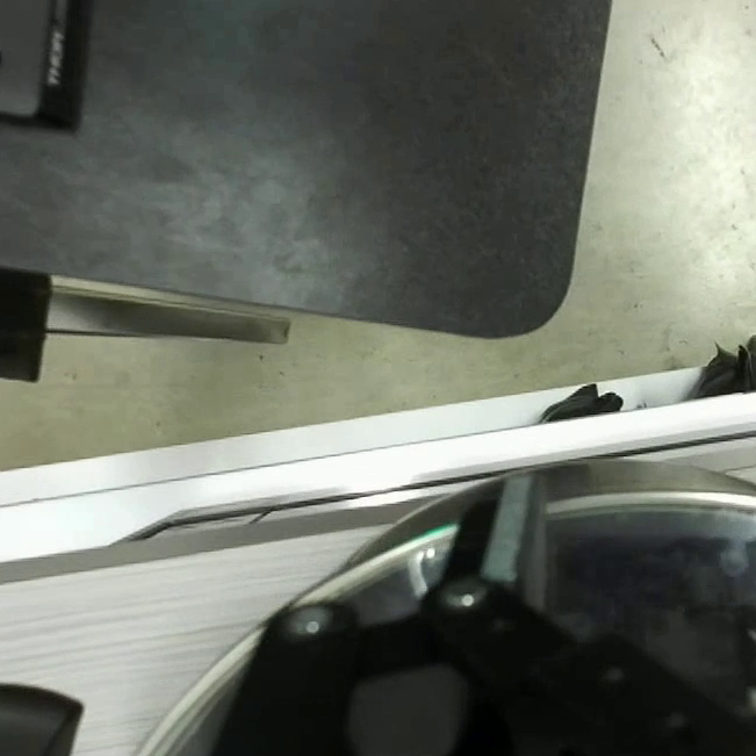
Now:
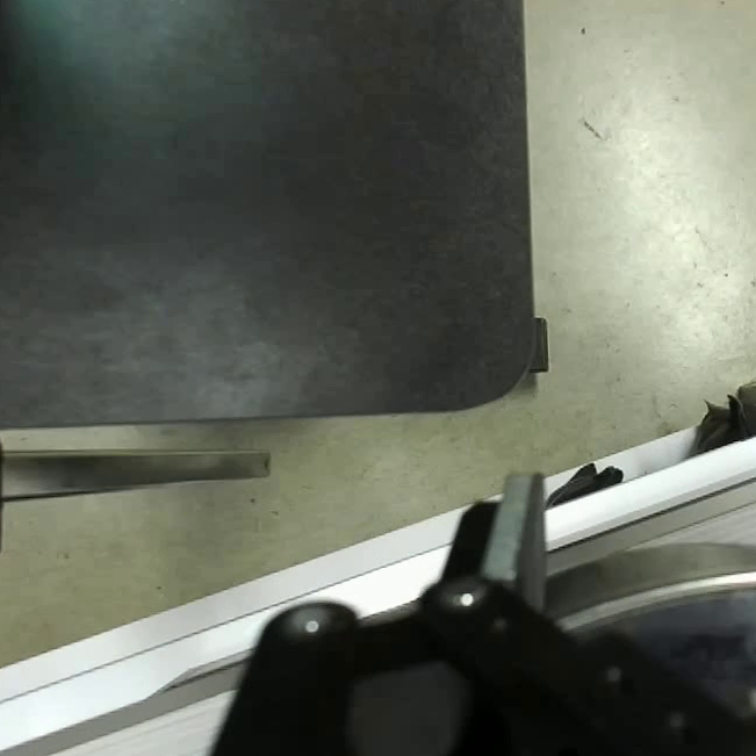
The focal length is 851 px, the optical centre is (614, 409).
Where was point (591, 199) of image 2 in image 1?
[644, 119]
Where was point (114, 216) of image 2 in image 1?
[196, 93]
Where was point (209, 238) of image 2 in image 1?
[283, 131]
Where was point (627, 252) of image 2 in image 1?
[669, 180]
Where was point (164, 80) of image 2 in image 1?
out of view
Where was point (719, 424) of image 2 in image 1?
[725, 370]
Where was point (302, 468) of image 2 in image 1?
[313, 335]
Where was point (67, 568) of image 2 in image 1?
[73, 389]
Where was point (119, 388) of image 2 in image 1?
[179, 259]
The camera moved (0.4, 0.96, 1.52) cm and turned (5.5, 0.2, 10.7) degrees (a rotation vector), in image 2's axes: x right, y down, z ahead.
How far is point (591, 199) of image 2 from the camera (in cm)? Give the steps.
Match in image 1: (644, 119)
Lens distortion: small
With the camera's turn undone = (644, 119) rotated by (-5.5, -0.2, -10.7) degrees = (595, 207)
Shift in y = 207 - 199 = 8 px, too small to triangulate
Depth by eye ≈ 134.1 cm
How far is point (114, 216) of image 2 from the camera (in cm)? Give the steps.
Match in image 1: (196, 93)
Lens distortion: small
With the camera's turn undone = (196, 93) rotated by (-5.5, -0.2, -10.7) degrees = (160, 262)
Shift in x = 160 - 114 = 46 px
Pixels from centre = 160 - 614 = -454 px
Depth = (focal length · move right - pixels from centre · move ahead) / shift = (851 · 0.4 - (-454) · 1.52) / 46 = (340.4 - (-690.08)) / 46 = 1030.48 / 46 = 22.4 cm
